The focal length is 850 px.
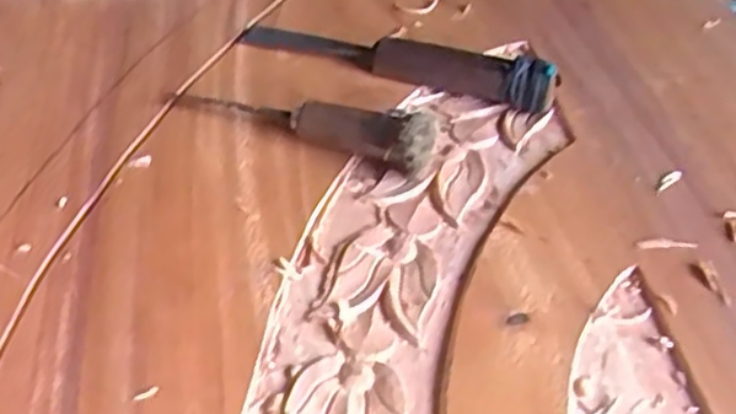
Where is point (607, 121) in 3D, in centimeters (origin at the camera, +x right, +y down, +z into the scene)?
(16.2, -5.8, 58.3)

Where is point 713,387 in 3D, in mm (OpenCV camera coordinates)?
(171, 89, 428)

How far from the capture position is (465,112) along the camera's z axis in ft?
1.884

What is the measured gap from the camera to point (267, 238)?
474mm

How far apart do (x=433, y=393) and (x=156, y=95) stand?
281mm

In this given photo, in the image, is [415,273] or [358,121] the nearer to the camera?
[415,273]

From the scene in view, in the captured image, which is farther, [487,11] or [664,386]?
[487,11]

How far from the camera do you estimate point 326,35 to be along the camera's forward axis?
636mm

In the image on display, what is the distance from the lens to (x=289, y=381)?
1.350ft

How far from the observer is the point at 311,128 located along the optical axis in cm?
53.4

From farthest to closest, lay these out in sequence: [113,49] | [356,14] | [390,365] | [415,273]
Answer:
1. [356,14]
2. [113,49]
3. [415,273]
4. [390,365]

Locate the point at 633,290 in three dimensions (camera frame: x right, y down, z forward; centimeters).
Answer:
(14.6, 4.6, 47.2)

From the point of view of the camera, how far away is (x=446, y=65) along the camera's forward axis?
0.583 meters

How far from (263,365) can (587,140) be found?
0.278m

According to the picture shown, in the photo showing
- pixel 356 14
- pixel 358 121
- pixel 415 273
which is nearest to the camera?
pixel 415 273

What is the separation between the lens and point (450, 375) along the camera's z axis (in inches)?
16.60

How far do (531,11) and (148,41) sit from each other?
11.77 inches

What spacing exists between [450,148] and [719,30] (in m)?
0.271

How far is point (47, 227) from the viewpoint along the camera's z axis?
0.467 m

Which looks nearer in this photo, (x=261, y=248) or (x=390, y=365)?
(x=390, y=365)

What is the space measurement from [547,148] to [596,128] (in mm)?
43

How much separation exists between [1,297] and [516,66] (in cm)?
34.9

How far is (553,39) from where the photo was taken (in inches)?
25.37
